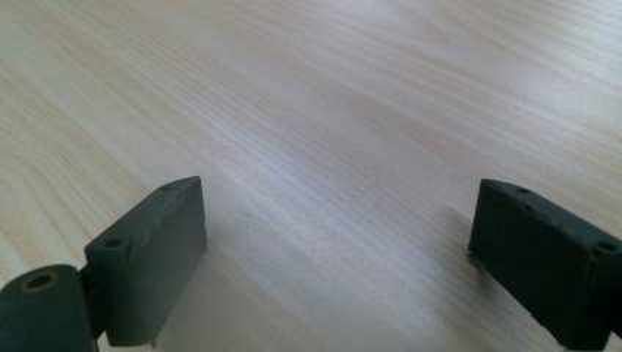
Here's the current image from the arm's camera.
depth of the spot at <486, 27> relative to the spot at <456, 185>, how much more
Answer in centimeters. The gap is 4.4 cm.
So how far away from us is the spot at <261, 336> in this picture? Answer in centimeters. Close to 9.0 cm.
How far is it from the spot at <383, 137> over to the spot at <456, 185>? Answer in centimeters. My estimate is 3.3 cm.
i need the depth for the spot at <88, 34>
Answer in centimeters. Looks like 15.1 cm.
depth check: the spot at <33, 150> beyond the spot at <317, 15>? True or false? False
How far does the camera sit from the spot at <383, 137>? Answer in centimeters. Roughly 12.8 cm.
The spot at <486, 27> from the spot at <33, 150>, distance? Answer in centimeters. Best guess: 21.0 cm.
